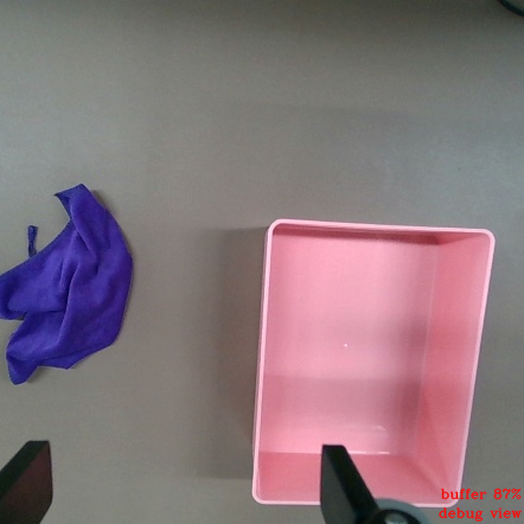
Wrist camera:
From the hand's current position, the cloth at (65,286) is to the left.
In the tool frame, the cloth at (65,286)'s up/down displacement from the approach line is 0.016m up.
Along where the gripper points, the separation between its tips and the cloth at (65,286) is 0.382m.
